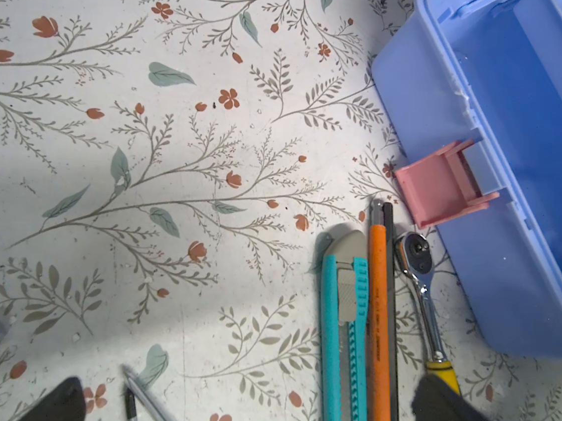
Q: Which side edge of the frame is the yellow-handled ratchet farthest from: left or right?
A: left
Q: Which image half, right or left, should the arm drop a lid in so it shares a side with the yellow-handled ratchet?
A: right
